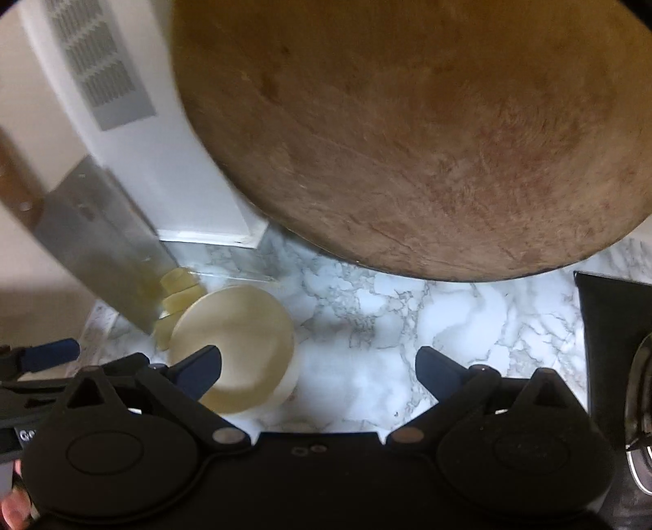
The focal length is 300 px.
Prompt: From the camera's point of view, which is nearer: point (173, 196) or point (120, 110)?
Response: point (120, 110)

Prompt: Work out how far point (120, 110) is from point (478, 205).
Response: 11.4 inches

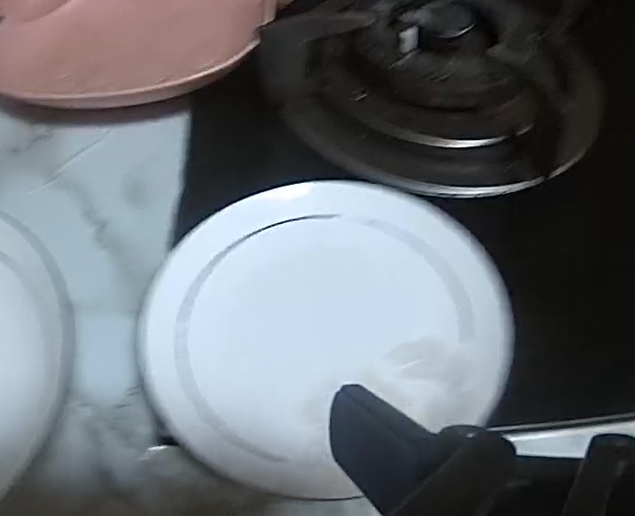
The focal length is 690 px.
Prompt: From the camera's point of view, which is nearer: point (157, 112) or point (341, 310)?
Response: point (341, 310)

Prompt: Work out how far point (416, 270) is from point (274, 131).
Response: 5.0 inches

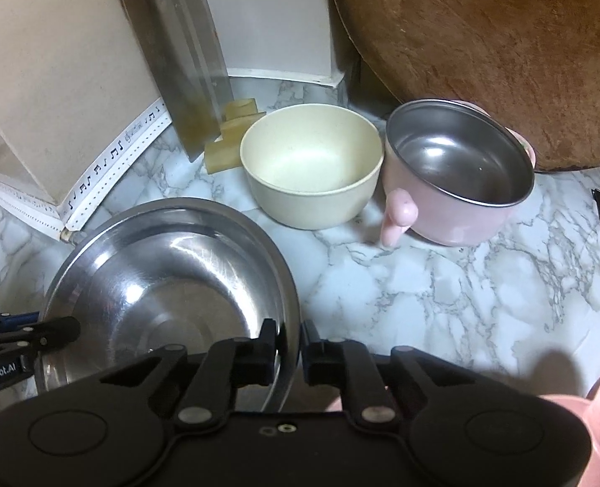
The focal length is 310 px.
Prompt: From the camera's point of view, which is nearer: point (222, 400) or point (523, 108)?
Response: point (222, 400)

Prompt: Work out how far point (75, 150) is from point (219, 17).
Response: 8.0 inches

